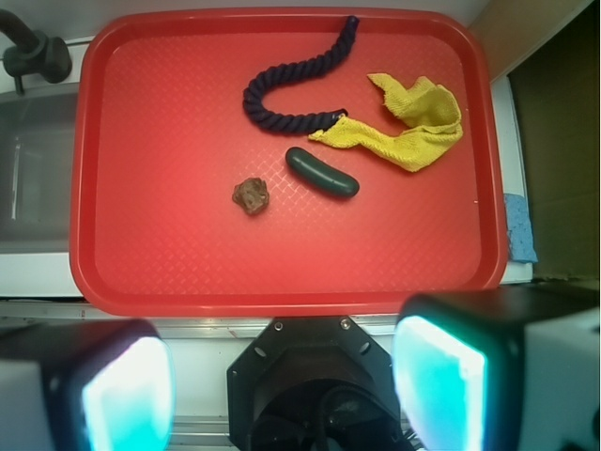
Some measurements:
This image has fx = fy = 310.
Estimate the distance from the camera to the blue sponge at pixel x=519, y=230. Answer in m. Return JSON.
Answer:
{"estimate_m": 0.294}
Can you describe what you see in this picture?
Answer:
I see a red tray beside a grey sink, holding a dark twisted rope, a yellow cloth, a dark green elongated object and a small brown lump, with my gripper at the bottom edge.
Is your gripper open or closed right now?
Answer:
It's open.
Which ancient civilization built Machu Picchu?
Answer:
The Inca
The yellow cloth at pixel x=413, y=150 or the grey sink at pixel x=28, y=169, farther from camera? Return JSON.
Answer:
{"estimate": "grey sink"}
